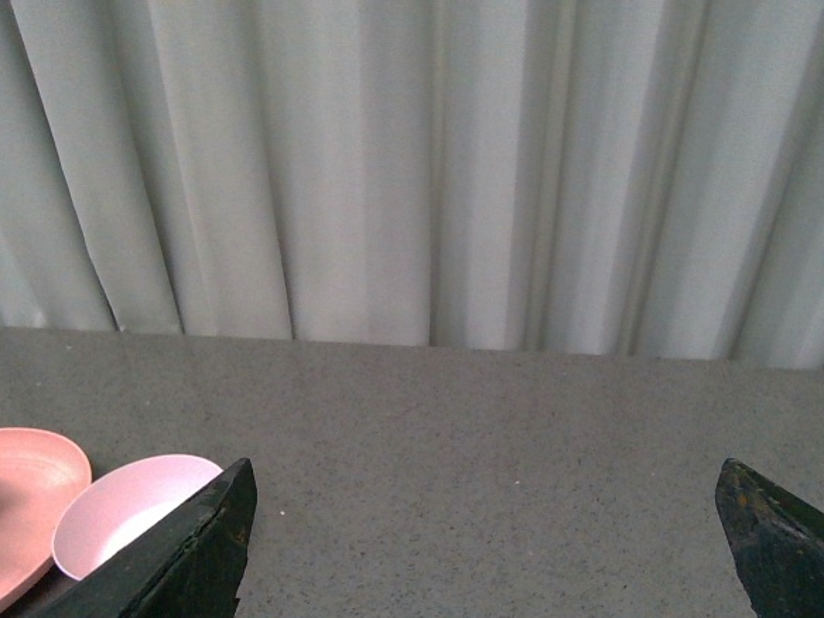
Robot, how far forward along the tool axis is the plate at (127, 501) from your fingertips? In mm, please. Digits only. 252
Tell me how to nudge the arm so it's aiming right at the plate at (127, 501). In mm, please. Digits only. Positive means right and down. (-253, 265)
